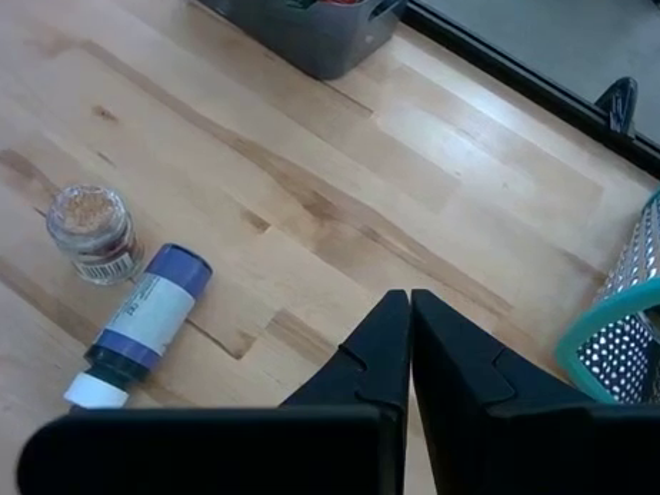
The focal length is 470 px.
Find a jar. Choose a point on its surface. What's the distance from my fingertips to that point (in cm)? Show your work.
Where the fingertips would meet: at (419, 316), depth ≈ 10.9 cm
Jar: at (89, 222), depth ≈ 24.5 cm
Forward = object depth − fingertip depth = 24.5 − 10.9 = 13.6 cm
Right of the fingertips ≈ -16.2 cm
Down from the fingertips ≈ -2.6 cm
Straight-line distance = √(forward² + right² + down²) = √(13.6² + (-16.2)² + (-2.6)²) = 21.3 cm
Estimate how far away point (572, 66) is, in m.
1.987
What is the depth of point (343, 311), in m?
0.313
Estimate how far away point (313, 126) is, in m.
0.384
